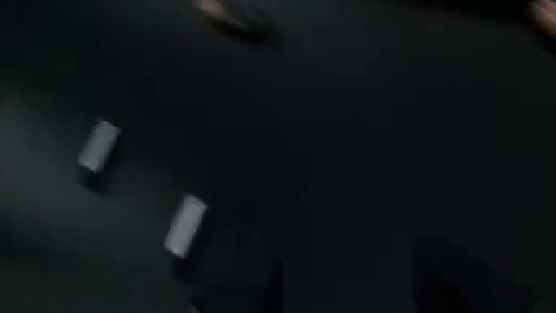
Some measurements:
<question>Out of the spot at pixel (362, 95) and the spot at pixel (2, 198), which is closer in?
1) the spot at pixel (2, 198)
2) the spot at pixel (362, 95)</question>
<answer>2) the spot at pixel (362, 95)</answer>
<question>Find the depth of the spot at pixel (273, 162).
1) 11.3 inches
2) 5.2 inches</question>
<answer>1) 11.3 inches</answer>
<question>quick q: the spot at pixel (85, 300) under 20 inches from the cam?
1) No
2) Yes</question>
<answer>2) Yes</answer>
